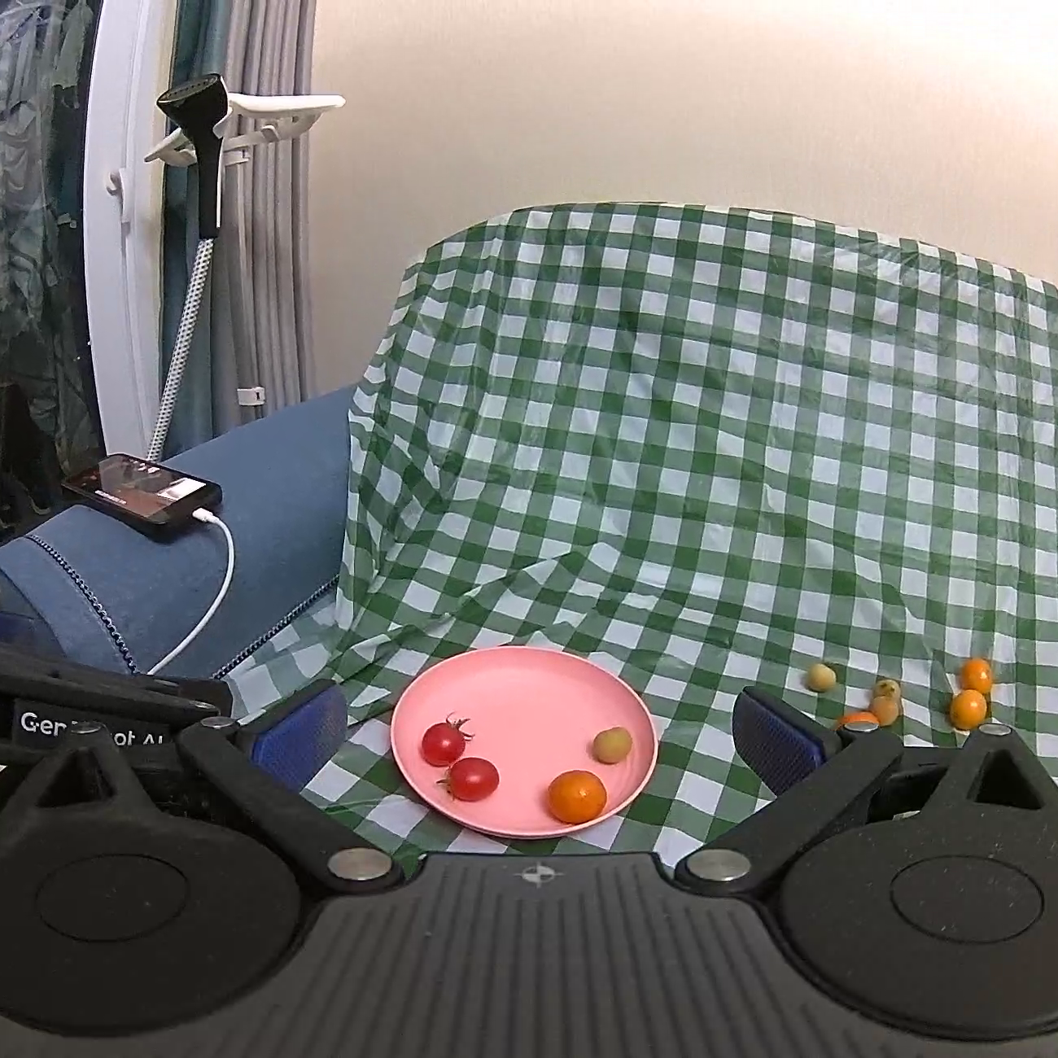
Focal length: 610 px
> Please say whether the pink plate at (x=535, y=706) appears left or right of the blue armrest at (x=110, y=596) in the photo.
Right
> The blue armrest at (x=110, y=596) is the target. Does the green checked cloth at (x=707, y=453) need to go farther from the camera or closer to it to reach it? Answer with one word.
Closer
> To end up at the orange tomato at (x=974, y=677), should the blue armrest at (x=110, y=596) be nudged left or right?
Right
> left or right: which way does the green checked cloth at (x=707, y=453) go to reach the orange tomato at (x=974, y=677)?
Right
> Estimate the width of the pink plate at (x=535, y=706): is it above 0.13 m?
Yes
> can you tell me if the green checked cloth at (x=707, y=453) is down or up from the orange tomato at (x=974, y=677) in the picture?
Up
> If someone slid the green checked cloth at (x=707, y=453) over to the pink plate at (x=535, y=706), would it travel up or down in the frame?
Down
